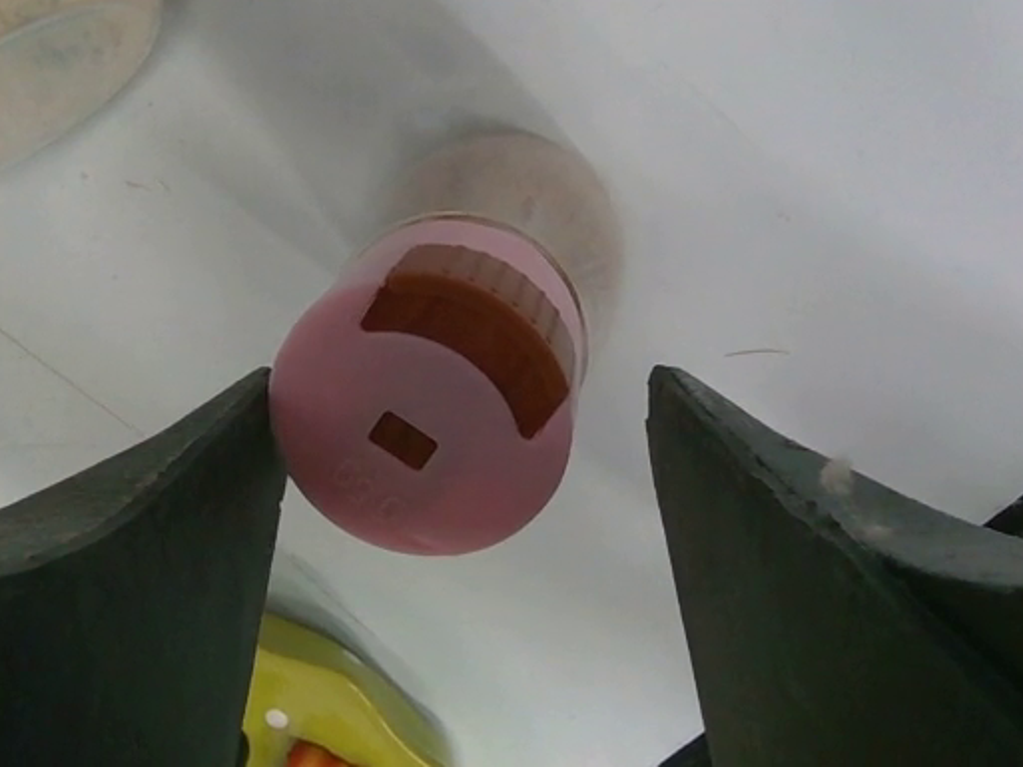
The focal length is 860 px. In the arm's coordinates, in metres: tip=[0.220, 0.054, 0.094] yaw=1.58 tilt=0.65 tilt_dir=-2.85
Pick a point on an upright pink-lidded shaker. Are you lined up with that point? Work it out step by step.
Upright pink-lidded shaker: pixel (429, 409)
Where the gripper would land if lowered vertically: (470, 390)
Gap right in the image ~ -0.001 m
Gap up in the image ~ 0.005 m (measured in the arm's xy plane; from this camera angle, the point appears below the landing spot)
Image right, in the arm's axes = (cos(yaw), sin(yaw)) = (cos(1.58), sin(1.58)) = (-0.009, 1.000)
Image up, in the arm's axes = (-sin(yaw), cos(yaw)) = (-1.000, -0.009)
Move = gap right * image right + gap up * image up = -0.001 * (-0.009, 1.000) + 0.005 * (-1.000, -0.009) = (-0.005, -0.001) m
New position = tip + move = (0.220, 0.054) + (-0.005, -0.001) = (0.215, 0.053) m
Length of the move = sqrt((-0.005)**2 + (-0.001)**2) = 0.005 m
Lined up (within 0.02 m)? 0.005 < 0.02, so yes
